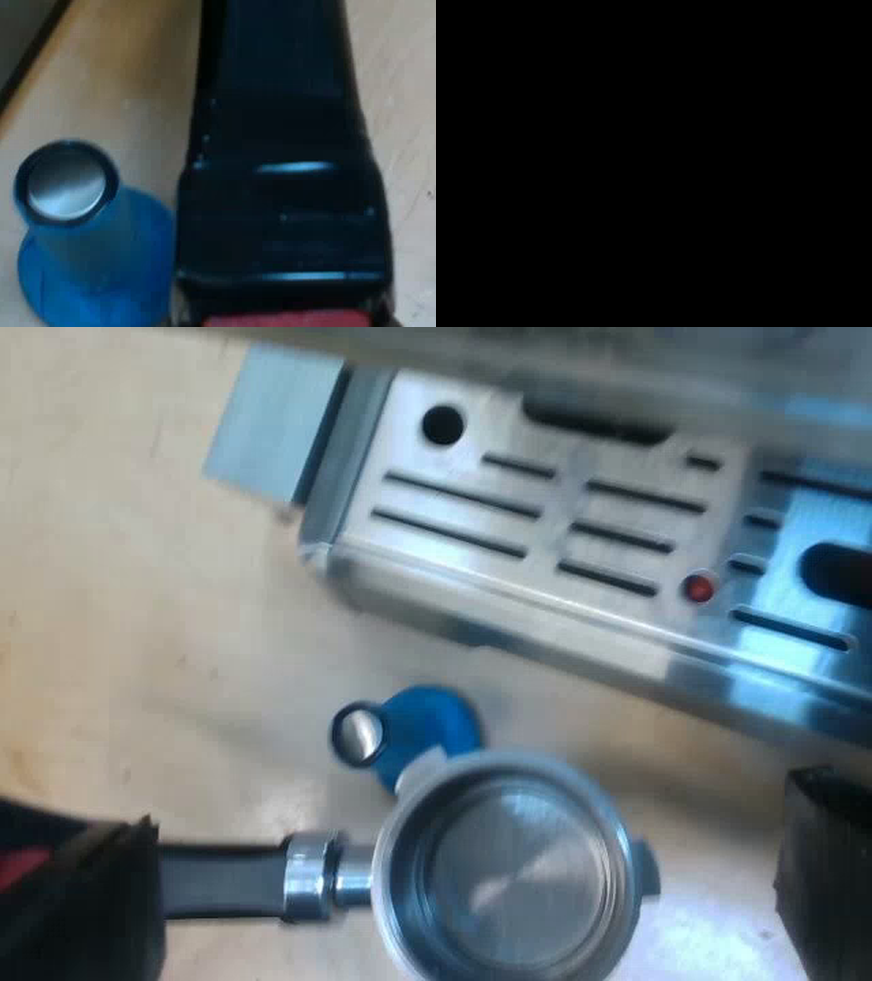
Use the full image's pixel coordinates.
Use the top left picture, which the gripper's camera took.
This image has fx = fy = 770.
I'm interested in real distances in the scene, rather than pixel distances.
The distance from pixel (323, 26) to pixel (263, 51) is 0.9 centimetres.
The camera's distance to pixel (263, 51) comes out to 10.7 centimetres.
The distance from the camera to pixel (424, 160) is 26.1 centimetres.
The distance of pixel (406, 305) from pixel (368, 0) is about 11.7 centimetres.
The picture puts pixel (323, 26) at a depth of 10.8 centimetres.
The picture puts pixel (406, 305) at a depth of 24.0 centimetres.
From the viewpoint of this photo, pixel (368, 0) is 29.0 centimetres away.
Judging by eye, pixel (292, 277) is 8.6 centimetres from the camera.
